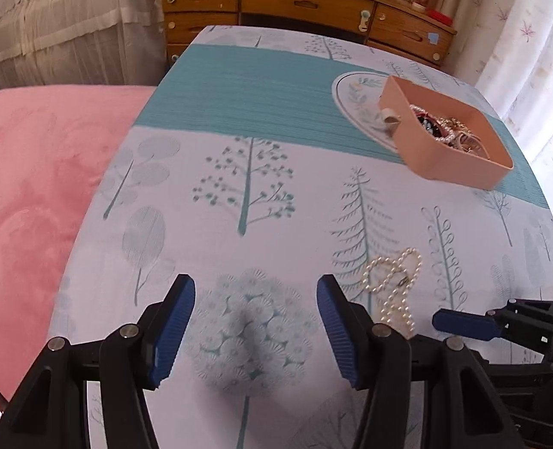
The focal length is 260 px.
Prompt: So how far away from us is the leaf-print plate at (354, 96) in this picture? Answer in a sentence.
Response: The leaf-print plate at (354, 96) lies at roughly 31.6 centimeters from the camera.

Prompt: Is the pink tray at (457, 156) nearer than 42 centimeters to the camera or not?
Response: yes

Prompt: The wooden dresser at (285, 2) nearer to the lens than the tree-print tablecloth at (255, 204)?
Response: no

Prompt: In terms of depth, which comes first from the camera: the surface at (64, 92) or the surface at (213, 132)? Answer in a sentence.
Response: When the surface at (64, 92) and the surface at (213, 132) are compared by distance to the camera, the closer is the surface at (213, 132).

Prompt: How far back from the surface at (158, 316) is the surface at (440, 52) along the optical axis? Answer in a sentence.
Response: How much farther the surface at (440, 52) is than the surface at (158, 316) from the camera: 64.1 centimeters.

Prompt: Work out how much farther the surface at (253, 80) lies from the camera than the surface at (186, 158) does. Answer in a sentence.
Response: From the camera, the surface at (253, 80) is more distant than the surface at (186, 158) by 7.8 centimeters.

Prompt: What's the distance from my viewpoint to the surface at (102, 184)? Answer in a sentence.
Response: The image puts the surface at (102, 184) at a depth of 20.3 centimeters.

